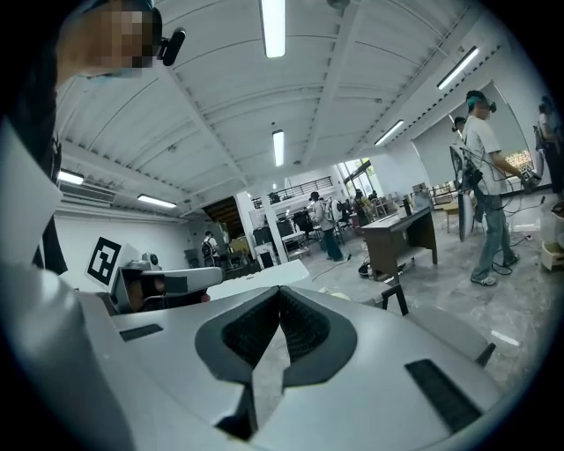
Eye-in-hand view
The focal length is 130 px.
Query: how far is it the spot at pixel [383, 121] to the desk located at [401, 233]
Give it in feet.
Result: 10.0
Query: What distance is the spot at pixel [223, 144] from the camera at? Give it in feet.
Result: 7.2
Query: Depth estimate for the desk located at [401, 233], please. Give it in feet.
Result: 4.1
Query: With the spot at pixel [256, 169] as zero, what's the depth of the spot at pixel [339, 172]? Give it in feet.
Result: 4.1
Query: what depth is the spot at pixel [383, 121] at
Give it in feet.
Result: 7.6
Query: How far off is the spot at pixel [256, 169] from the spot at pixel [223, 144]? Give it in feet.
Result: 4.8
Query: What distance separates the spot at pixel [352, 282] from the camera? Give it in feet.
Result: 5.6
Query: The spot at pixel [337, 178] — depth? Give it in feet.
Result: 16.1
